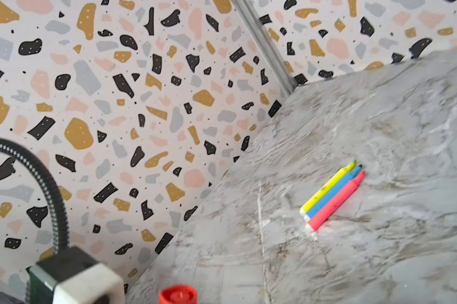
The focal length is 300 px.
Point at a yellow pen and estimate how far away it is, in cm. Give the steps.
Location: (342, 172)
Opposite edges: (300, 212), (355, 160)
Span in the image = sqrt((355 - 300)**2 + (212 - 160)**2) = 76 px
Physical span ~ 12.1 cm
Distance from the camera = focal length * physical span / span in the image = 300 * 12.1 / 76 = 47.8 cm
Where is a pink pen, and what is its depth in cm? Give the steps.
Location: (315, 222)
Opposite edges: (310, 227), (365, 172)
Span in the image = sqrt((365 - 310)**2 + (227 - 172)**2) = 78 px
Physical span ~ 11.7 cm
Distance from the camera = focal length * physical span / span in the image = 300 * 11.7 / 78 = 45.0 cm
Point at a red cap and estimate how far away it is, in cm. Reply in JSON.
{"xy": [179, 298], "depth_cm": 13.9}
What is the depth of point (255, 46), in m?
0.886
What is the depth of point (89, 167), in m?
0.687
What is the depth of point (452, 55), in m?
0.542
